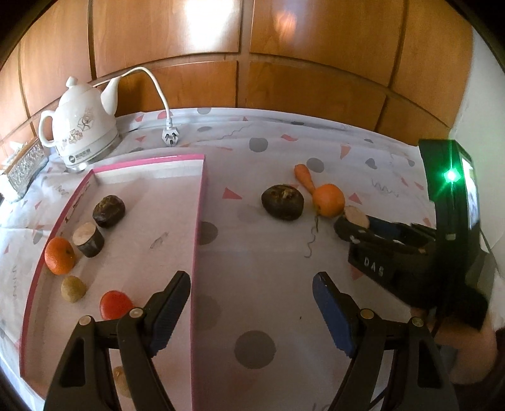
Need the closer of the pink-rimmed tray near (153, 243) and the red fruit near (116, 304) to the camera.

red fruit

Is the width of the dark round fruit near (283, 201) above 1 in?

Yep

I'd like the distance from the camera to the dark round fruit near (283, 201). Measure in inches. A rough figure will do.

8

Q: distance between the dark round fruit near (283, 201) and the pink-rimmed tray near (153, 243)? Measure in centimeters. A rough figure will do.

14

